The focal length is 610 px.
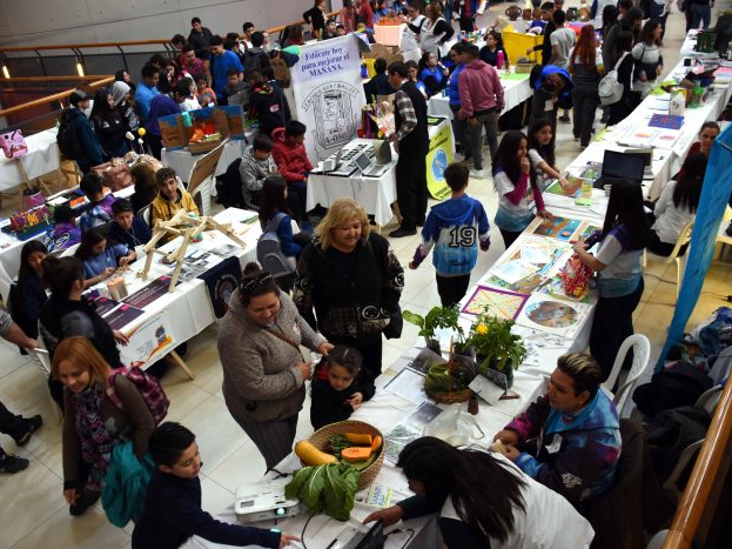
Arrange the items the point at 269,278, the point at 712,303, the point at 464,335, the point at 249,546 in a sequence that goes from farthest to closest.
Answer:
the point at 712,303 > the point at 464,335 > the point at 269,278 > the point at 249,546

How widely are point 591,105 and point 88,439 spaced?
6605mm

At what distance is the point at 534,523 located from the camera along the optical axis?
192 centimetres

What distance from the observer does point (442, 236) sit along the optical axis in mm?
3876

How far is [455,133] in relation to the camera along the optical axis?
7486 millimetres

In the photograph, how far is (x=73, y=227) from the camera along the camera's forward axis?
16.2 ft

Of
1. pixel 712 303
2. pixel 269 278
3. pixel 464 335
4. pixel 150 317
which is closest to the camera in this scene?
pixel 269 278

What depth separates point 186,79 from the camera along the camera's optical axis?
7.49 m

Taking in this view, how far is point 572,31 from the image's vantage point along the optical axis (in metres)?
7.54

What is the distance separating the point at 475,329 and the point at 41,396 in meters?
3.33

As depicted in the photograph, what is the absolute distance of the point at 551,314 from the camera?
3451 mm

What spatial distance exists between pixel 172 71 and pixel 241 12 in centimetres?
725

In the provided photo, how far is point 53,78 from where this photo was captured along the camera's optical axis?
10248 millimetres

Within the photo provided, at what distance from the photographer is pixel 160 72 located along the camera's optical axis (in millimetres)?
7840

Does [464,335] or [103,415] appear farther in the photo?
[464,335]

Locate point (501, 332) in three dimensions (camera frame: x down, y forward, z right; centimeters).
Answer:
(26, 280, 62)

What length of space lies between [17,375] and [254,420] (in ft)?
9.26

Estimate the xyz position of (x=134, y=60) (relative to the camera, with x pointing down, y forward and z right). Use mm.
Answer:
(-4238, 11867, -4588)

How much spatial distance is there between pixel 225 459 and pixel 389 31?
25.6 feet

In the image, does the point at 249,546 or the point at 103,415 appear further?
the point at 103,415

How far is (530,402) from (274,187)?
2.04 metres

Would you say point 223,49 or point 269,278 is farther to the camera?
point 223,49

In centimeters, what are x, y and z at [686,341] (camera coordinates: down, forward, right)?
(40, 367, 191)
